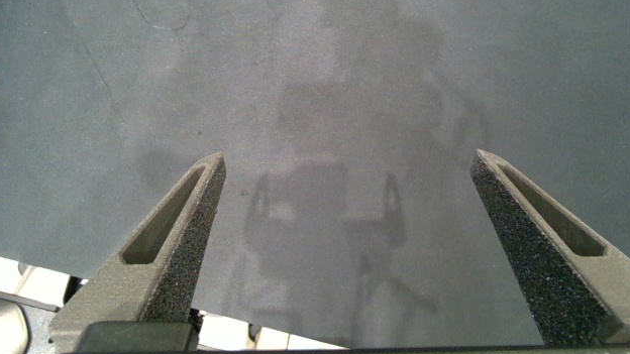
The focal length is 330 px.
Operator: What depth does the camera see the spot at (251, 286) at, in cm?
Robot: 27.3 centimeters.
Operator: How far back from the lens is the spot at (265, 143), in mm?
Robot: 264 millimeters.
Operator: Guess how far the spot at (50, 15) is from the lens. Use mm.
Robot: 255 millimeters.
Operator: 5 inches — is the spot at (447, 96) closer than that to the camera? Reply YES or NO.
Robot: NO.
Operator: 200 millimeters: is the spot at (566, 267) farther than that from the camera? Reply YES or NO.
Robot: NO.
